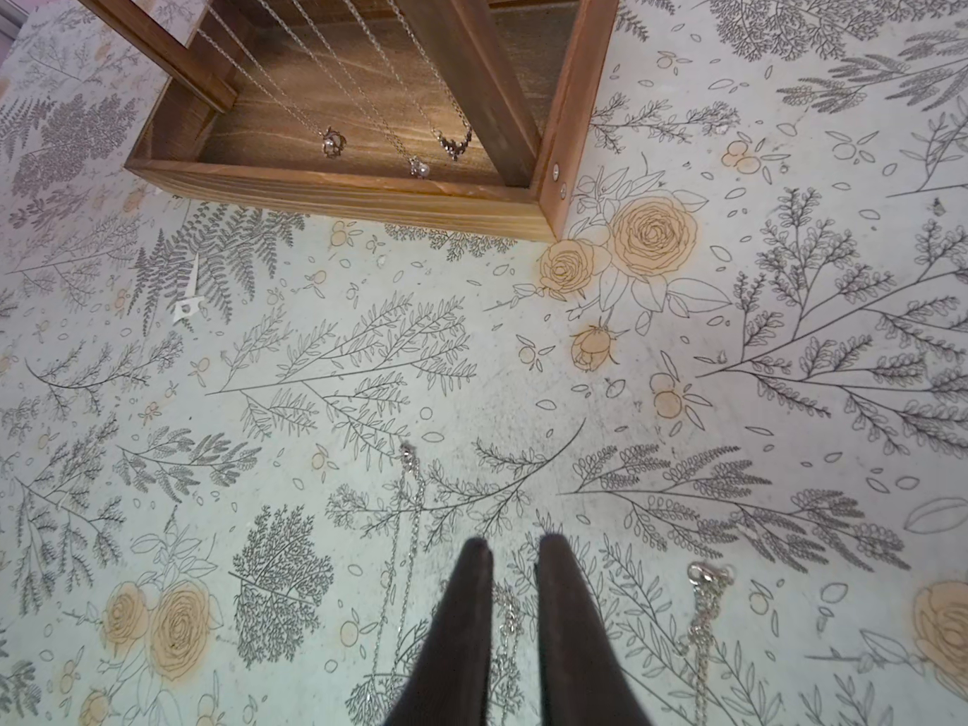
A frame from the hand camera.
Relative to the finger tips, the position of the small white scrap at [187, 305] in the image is higher.
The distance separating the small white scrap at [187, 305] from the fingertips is 0.305 m.
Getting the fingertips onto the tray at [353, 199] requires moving 0.083 m left, 0.023 m up and 0.176 m forward.
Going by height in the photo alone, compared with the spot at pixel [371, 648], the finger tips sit higher.
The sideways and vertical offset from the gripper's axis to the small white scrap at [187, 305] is 0.214 m left and 0.053 m down.
